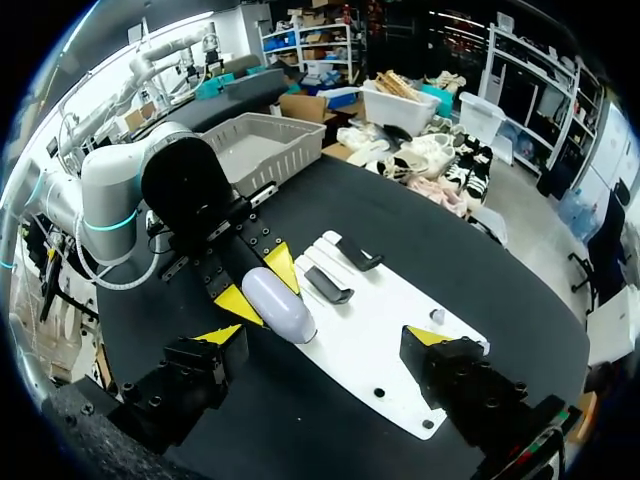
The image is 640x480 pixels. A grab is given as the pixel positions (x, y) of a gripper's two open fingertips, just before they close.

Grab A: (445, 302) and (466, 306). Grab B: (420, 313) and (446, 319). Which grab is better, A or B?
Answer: B

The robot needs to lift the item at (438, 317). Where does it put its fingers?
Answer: [[420, 320], [444, 322]]

